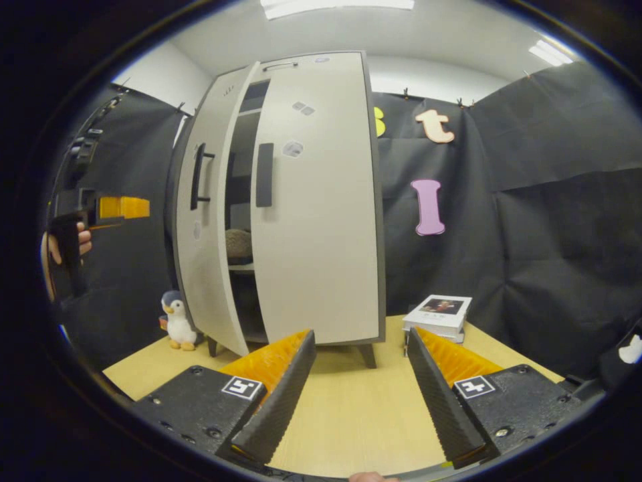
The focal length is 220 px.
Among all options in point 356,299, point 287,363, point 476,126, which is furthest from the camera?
point 476,126

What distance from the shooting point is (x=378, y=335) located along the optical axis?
416 millimetres

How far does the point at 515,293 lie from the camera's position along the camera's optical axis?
73.7 centimetres

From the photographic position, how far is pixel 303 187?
1.329ft

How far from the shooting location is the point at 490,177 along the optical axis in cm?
82.0

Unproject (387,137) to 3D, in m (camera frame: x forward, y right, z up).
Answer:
(0.946, 0.317, 0.607)

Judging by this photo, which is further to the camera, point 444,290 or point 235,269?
point 444,290

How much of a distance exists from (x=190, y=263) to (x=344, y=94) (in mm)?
557

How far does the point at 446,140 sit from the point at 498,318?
3.851 ft

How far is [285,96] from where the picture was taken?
39.6cm

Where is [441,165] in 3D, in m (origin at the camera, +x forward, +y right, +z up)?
(0.876, 0.577, 0.437)

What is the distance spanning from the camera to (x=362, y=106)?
408 mm

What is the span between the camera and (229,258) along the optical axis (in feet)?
1.42

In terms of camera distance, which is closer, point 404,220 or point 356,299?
point 356,299

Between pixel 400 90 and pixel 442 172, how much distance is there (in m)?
0.73

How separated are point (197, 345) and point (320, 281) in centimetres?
53.7

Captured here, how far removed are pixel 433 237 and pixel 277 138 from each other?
0.83m

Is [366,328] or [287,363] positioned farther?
[366,328]

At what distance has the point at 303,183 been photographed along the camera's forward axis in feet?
1.33

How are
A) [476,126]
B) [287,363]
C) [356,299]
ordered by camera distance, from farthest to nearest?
[476,126] > [356,299] > [287,363]

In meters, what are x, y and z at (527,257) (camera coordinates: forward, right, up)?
(0.671, 0.981, -0.083)

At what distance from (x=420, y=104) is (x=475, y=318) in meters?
1.47

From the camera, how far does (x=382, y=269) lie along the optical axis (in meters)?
0.42
